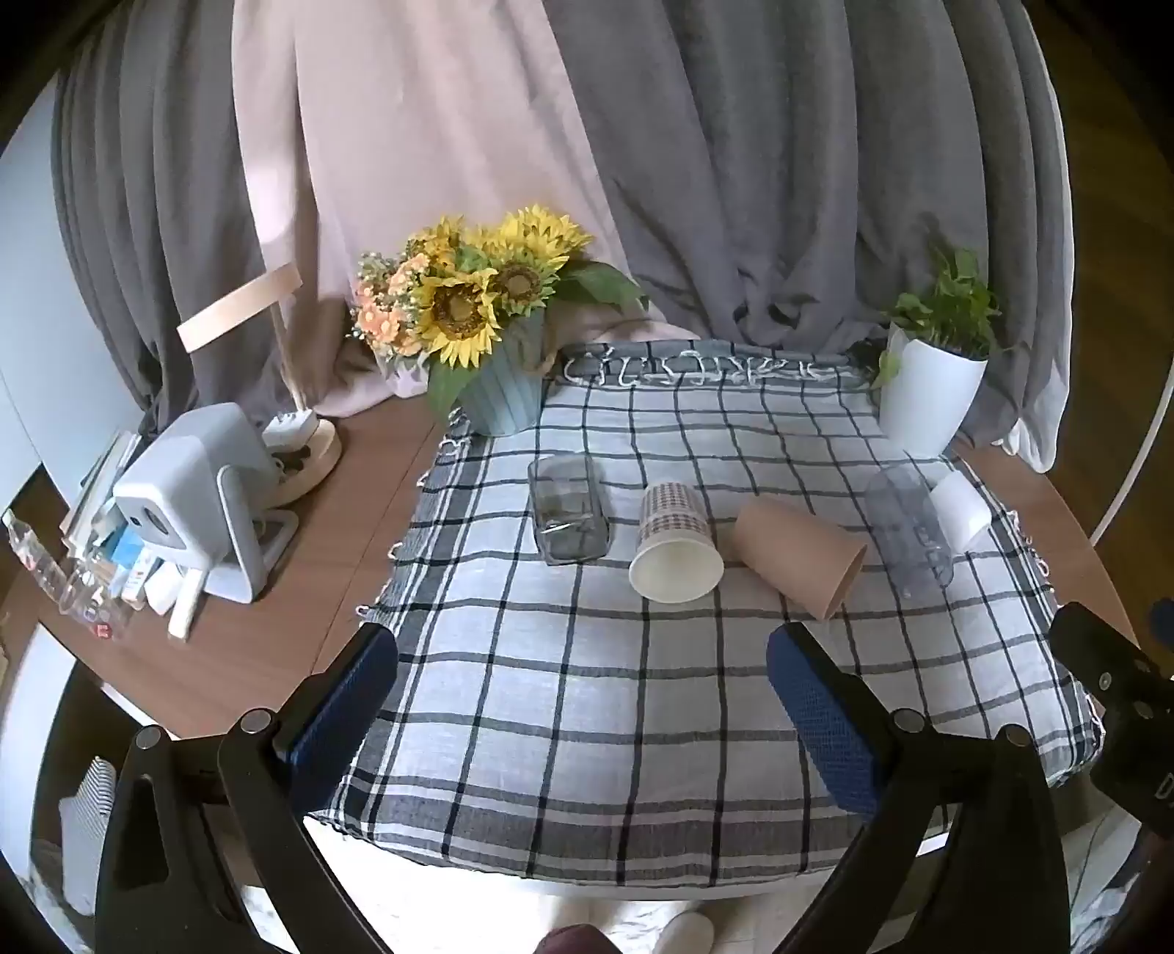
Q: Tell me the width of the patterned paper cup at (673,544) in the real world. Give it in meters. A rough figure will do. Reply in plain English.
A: To grasp the patterned paper cup at (673,544), the gripper must open about 0.06 meters.
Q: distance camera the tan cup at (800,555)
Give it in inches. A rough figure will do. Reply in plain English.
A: Seen from the camera, the tan cup at (800,555) lies at a depth of 12 inches.
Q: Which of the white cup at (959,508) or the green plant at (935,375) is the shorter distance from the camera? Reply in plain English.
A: The nearer to the camera, of the white cup at (959,508) and the green plant at (935,375), is the white cup.
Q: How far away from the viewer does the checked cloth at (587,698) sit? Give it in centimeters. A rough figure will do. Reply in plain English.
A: From the lens, the checked cloth at (587,698) is about 31 centimeters away.
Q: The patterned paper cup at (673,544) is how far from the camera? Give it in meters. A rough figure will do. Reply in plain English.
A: The patterned paper cup at (673,544) has a depth from the camera of 0.33 meters.
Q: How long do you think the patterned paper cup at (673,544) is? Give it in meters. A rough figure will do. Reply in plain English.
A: Lengthwise, the patterned paper cup at (673,544) comes in at around 0.10 meters.
